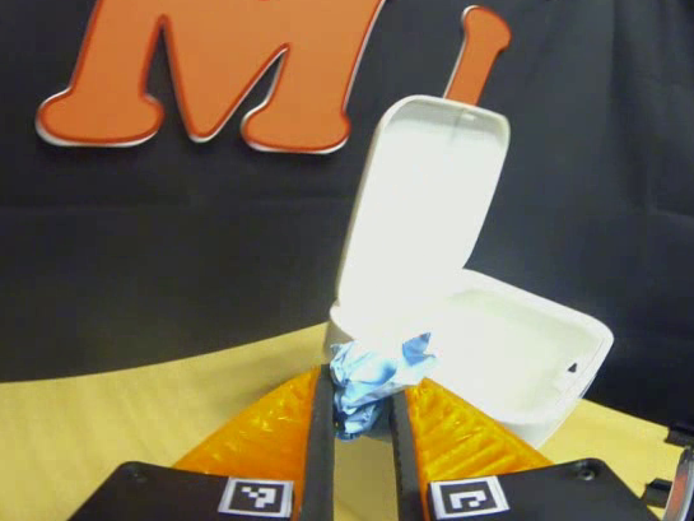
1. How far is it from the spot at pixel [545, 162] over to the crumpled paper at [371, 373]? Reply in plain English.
Close to 89.2 centimeters.
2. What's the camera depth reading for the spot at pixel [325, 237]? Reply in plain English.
About 58.3 centimeters from the camera.
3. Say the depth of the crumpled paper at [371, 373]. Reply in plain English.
Around 13.6 centimeters.
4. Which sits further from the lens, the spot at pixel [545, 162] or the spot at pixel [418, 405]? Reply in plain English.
My answer is the spot at pixel [545, 162].
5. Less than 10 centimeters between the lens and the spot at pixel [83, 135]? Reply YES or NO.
NO
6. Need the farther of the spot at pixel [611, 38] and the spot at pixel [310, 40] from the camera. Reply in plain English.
The spot at pixel [611, 38].
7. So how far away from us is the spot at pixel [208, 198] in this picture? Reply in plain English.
I'd say 43.2 centimeters.
